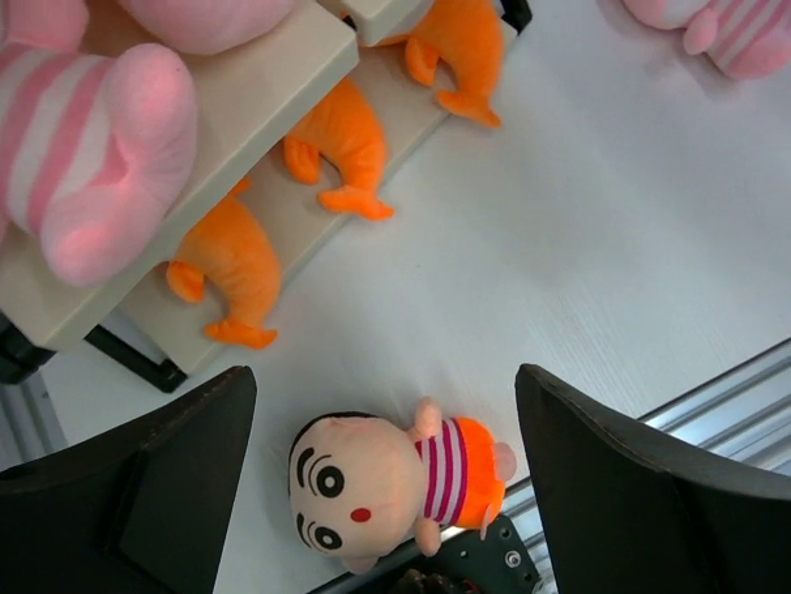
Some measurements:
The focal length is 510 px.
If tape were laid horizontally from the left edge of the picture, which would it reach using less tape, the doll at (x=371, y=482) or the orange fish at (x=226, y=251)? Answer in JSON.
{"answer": "the orange fish"}
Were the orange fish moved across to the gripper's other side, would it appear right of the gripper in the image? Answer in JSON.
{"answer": "yes"}
